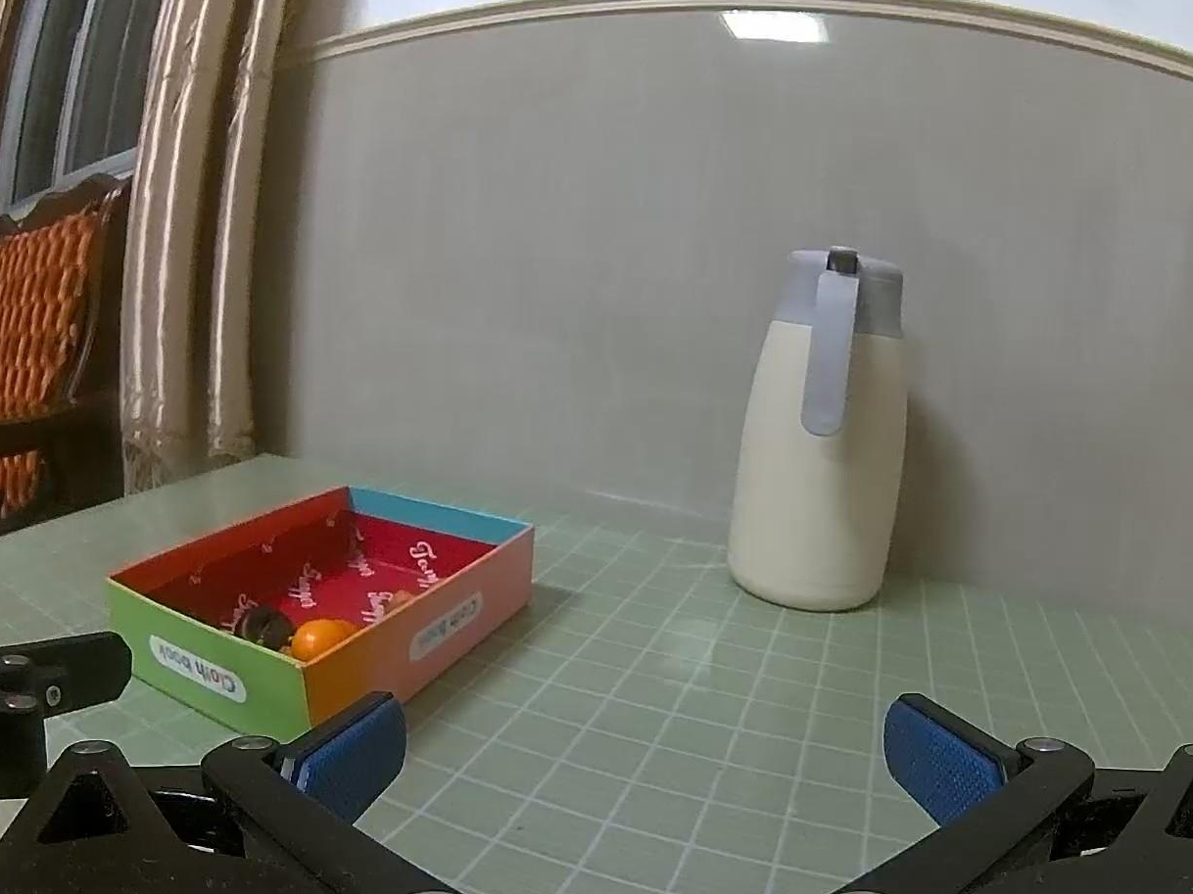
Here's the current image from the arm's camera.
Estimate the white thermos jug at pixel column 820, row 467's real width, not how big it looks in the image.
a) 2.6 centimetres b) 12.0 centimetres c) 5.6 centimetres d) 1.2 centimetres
b
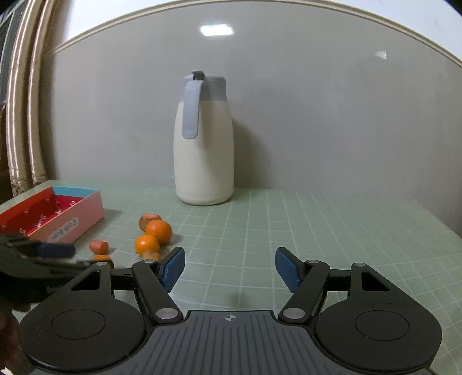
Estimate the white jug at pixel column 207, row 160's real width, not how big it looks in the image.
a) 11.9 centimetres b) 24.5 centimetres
a
